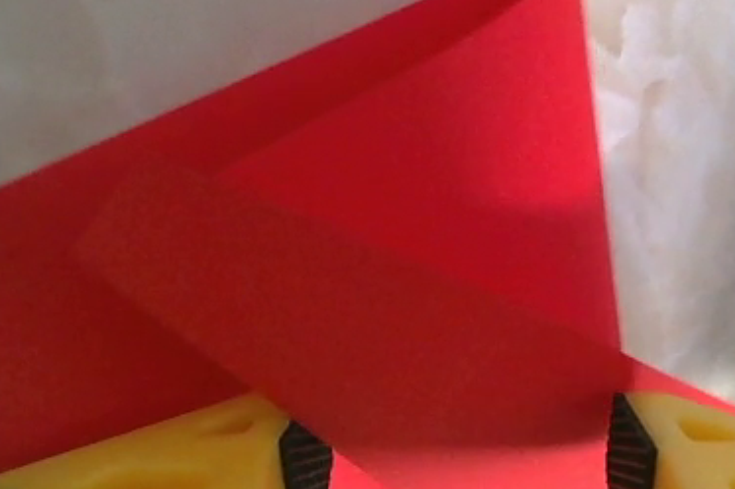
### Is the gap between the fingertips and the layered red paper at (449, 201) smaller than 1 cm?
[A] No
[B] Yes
A

